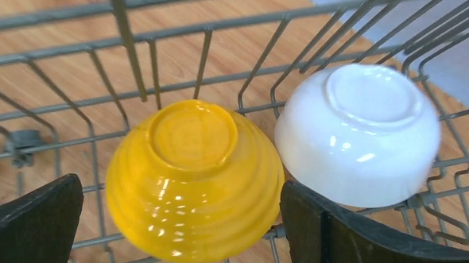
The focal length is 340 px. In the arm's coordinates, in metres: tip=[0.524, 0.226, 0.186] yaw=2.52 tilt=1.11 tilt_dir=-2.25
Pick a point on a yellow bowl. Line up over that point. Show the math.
Yellow bowl: pixel (195, 174)
Spot straight below the gripper: (174, 193)
Gap right in the picture ≈ 0.011 m
Gap up in the picture ≈ 0.010 m
Picture right, in the arm's axes = (cos(yaw), sin(yaw)) = (cos(2.52), sin(2.52)) = (-0.813, 0.582)
Picture up, in the arm's axes = (-sin(yaw), cos(yaw)) = (-0.582, -0.813)
Move = gap right × picture right + gap up × picture up = 0.011 × (-0.813, 0.582) + 0.010 × (-0.582, -0.813) = (-0.015, -0.002) m
New position = tip + move = (0.524, 0.226) + (-0.015, -0.002) = (0.509, 0.224) m
Distance to move = √((-0.015)² + (-0.002)²) = 0.015 m
Lined up to begin with (within 0.02 m)? 0.015 < 0.02, so yes
